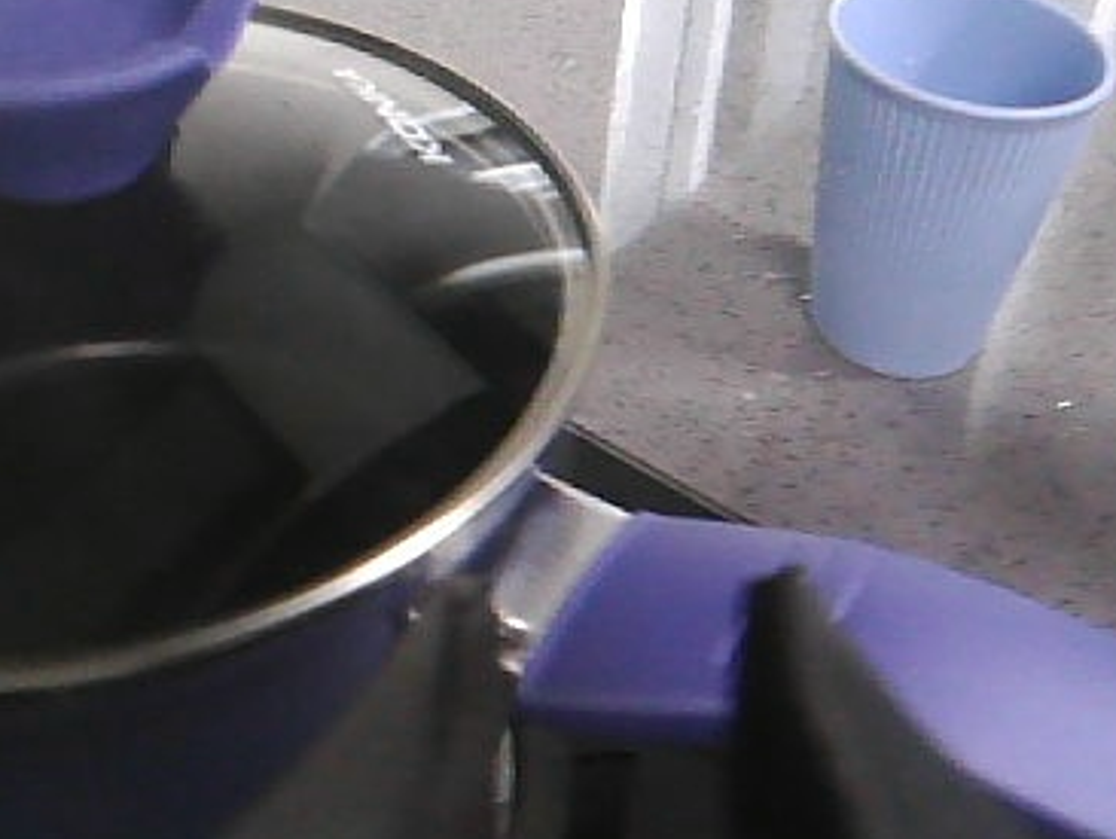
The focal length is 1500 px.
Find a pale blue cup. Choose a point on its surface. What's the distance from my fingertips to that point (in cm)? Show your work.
Where the fingertips would meet: at (621, 686), depth ≈ 11.6 cm
Pale blue cup: at (940, 215), depth ≈ 41.7 cm
Ahead = object depth − fingertip depth = 41.7 − 11.6 = 30.1 cm
Right of the fingertips ≈ 8.7 cm
Down from the fingertips ≈ -4.5 cm
Total distance = √(ahead² + right² + down²) = √(30.1² + 8.7² + (-4.5)²) = 31.7 cm
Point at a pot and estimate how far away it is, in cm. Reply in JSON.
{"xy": [282, 398], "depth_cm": 22.5}
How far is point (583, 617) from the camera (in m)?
0.111
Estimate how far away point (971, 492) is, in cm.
42.9
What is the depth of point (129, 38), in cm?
22.6
